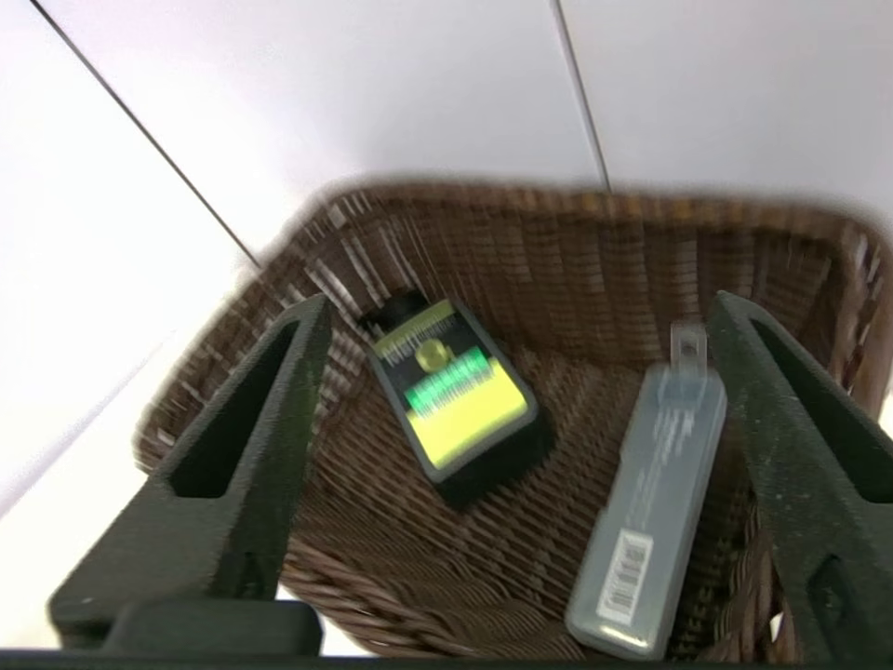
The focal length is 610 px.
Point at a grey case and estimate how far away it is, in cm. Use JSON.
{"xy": [623, 601], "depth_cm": 22.3}
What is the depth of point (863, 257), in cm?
19.5
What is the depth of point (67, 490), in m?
0.457
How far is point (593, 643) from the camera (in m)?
0.221
